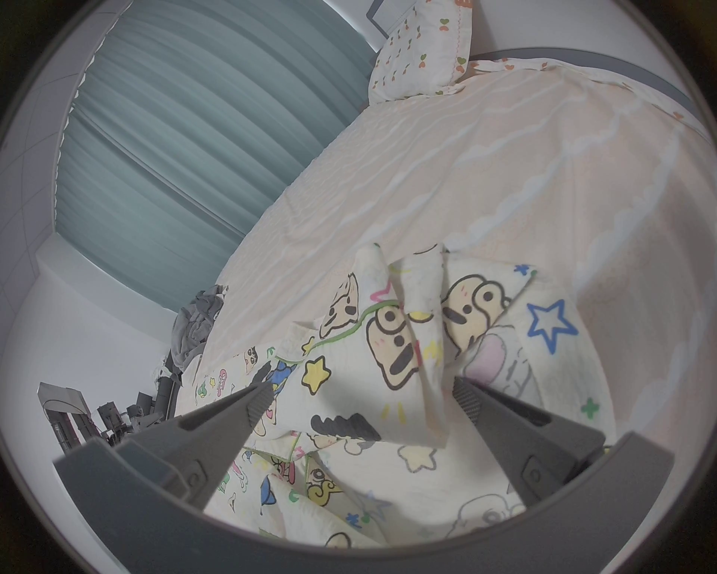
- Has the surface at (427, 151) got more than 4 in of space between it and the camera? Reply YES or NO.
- YES.
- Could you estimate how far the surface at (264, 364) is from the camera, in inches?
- 8.4 in.
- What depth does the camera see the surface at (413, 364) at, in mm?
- 78 mm.
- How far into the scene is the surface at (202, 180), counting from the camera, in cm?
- 109.6 cm.
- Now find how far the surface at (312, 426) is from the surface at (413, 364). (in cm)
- 7.3 cm.
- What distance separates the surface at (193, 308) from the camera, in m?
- 0.669 m.
